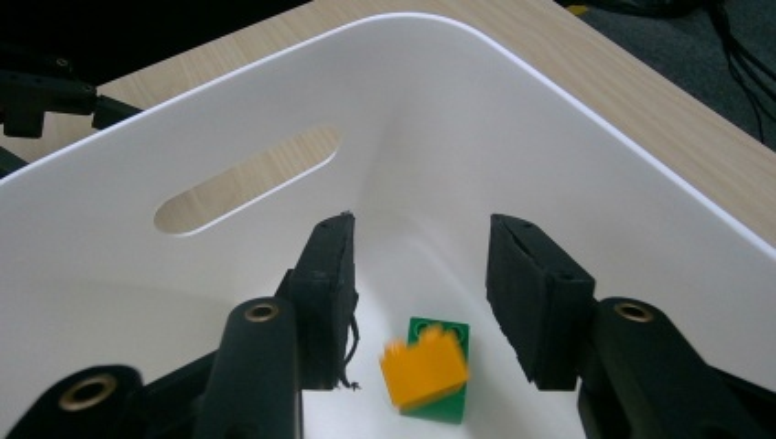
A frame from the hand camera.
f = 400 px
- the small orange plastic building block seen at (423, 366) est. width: 27 millimeters
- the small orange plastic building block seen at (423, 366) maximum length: 39 millimeters
